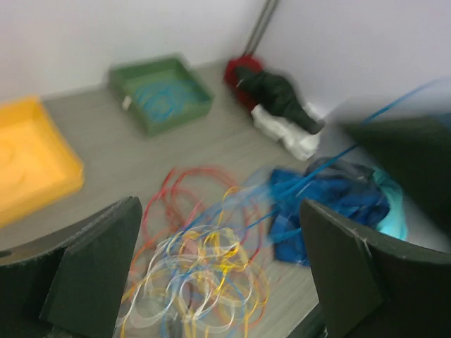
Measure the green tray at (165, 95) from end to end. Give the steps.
Real span ≈ 21.4 cm
Edges: (122, 106), (197, 76)
Apparent span = √((197 - 122)² + (106 - 76)²) = 81 px
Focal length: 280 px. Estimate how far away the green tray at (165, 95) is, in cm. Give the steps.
Depth = focal length · real span / apparent span = 280 · 21.4 / 81 = 74.0 cm
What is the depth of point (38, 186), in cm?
51.7
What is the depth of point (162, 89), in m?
0.748
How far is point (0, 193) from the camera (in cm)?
48.9
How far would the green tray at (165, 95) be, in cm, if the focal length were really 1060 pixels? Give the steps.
Depth = focal length · real span / apparent span = 1060 · 21.4 / 81 = 280.0 cm
